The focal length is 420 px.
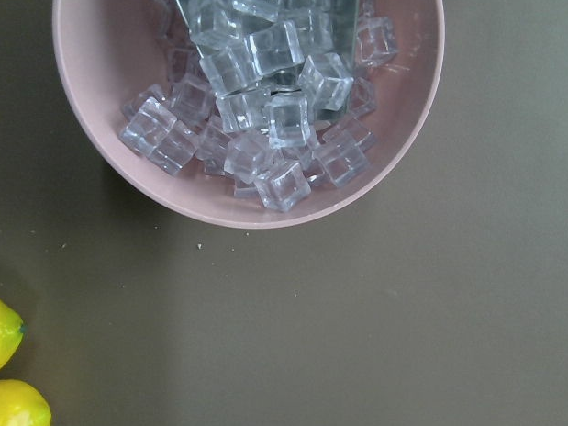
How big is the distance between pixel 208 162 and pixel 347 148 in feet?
0.300

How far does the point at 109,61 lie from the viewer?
0.248 metres

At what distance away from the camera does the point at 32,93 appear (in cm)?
30.1

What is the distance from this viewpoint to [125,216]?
0.319 m

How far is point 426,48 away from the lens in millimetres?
244

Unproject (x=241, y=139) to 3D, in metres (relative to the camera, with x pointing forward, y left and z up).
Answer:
(0.246, 0.024, 0.043)

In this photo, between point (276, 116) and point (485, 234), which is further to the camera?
point (485, 234)

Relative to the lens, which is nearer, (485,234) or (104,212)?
(104,212)

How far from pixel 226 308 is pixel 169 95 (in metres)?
0.167

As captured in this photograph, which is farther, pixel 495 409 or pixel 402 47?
pixel 495 409

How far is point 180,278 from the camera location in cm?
32.9

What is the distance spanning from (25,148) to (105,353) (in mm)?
165

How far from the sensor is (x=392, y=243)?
342mm

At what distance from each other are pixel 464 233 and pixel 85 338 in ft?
1.027

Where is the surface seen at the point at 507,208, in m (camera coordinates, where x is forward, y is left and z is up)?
(0.348, -0.184, 0.003)

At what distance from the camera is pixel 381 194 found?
0.336 metres

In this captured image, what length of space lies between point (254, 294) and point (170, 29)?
0.658ft

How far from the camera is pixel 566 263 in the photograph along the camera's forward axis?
359 millimetres

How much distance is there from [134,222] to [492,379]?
32.7cm

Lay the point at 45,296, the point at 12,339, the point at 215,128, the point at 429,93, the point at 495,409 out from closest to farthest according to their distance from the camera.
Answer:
1. the point at 429,93
2. the point at 215,128
3. the point at 12,339
4. the point at 45,296
5. the point at 495,409

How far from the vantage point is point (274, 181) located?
0.248 metres

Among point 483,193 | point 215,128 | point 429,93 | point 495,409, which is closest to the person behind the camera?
point 429,93

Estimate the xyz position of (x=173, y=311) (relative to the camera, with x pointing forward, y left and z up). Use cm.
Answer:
(33.2, 8.6, -7.7)
